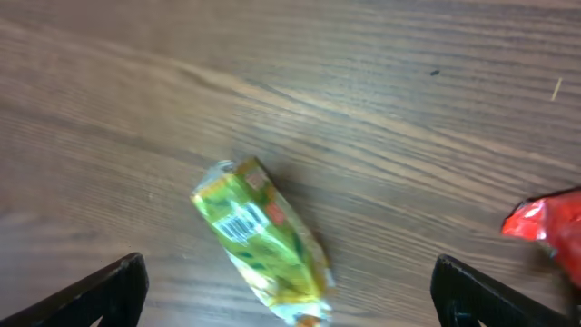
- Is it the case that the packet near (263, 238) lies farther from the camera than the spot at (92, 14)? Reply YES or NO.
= NO.
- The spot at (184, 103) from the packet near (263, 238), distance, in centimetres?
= 13.7
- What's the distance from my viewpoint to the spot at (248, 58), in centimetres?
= 24.7
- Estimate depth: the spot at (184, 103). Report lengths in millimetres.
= 252
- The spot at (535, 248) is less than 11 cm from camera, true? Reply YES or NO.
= NO.
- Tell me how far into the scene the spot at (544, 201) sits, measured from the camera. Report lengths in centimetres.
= 22.8
